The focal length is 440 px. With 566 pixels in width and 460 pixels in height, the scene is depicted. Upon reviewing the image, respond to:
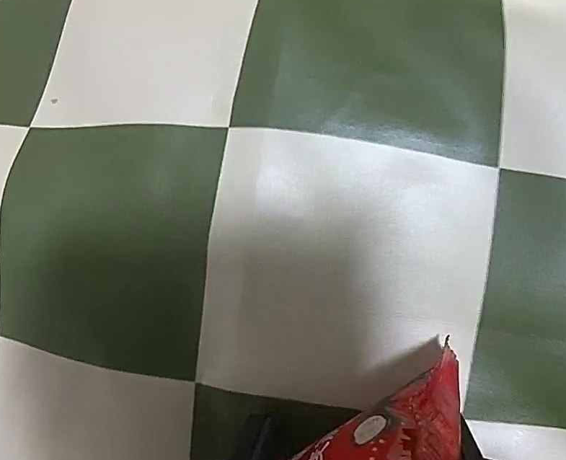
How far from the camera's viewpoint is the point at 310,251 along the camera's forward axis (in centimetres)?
10.7

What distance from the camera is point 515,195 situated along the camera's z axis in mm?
100

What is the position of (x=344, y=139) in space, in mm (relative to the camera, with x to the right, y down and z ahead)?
(15, -23, 110)

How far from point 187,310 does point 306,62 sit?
0.236 ft

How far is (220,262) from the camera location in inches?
4.30

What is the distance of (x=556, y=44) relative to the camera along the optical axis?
0.344 feet

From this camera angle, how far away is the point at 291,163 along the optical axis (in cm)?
11.1

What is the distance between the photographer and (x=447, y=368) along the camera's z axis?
91mm

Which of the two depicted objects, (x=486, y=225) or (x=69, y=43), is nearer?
(x=486, y=225)

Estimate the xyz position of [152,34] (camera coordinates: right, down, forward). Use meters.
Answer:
(-0.041, -0.061, 0.123)

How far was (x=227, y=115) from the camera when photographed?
11.5 centimetres

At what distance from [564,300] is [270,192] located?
0.078 meters

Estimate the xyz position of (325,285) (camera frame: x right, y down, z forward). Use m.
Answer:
(0.010, 0.013, 0.104)

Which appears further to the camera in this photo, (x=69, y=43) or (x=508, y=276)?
(x=69, y=43)

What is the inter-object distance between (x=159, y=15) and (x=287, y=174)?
69 millimetres

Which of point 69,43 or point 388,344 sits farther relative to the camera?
point 69,43

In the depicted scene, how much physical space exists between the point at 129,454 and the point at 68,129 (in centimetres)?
9.5

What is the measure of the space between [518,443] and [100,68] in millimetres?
159

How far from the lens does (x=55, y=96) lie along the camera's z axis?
0.412ft

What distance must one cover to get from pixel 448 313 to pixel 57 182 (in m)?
0.114

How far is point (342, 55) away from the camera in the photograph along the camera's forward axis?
0.114m
